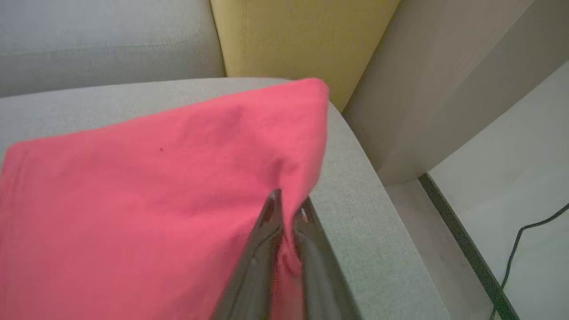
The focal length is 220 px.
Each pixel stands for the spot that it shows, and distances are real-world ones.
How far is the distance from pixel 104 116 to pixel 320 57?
35.2 centimetres

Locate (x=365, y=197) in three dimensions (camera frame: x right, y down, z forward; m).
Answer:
(0.096, 0.023, 0.260)

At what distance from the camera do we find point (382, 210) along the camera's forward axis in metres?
0.253

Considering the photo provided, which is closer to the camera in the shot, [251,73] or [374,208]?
[374,208]

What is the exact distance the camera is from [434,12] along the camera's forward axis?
347 millimetres

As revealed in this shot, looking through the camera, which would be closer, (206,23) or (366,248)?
(366,248)

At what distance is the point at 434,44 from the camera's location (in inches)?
14.47

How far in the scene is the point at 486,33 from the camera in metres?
0.301

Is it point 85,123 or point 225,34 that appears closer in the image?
point 85,123

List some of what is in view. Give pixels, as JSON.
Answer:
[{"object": "garment", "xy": [155, 199]}, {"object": "dark cable", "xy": [514, 249]}]

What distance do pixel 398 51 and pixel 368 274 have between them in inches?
17.30

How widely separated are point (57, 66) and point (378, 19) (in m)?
0.561

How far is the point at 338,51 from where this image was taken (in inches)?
15.87

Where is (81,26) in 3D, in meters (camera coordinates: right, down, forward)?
(-0.369, -0.275, 0.374)

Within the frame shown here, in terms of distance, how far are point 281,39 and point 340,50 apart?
116mm

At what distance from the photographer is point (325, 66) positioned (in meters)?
0.422

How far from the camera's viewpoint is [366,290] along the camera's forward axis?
19.9cm

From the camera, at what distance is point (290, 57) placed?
0.392 m
